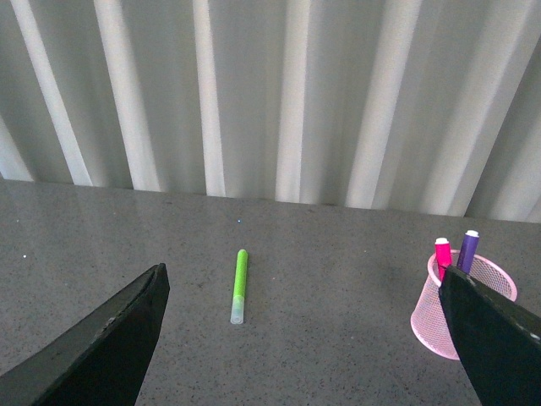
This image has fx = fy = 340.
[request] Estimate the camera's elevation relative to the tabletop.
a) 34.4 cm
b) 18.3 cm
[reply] a
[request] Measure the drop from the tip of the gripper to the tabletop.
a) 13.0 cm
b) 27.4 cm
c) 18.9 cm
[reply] b
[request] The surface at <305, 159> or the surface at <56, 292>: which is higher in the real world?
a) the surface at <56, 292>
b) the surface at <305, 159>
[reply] b
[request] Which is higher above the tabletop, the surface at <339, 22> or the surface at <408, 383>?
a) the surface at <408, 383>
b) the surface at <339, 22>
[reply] b
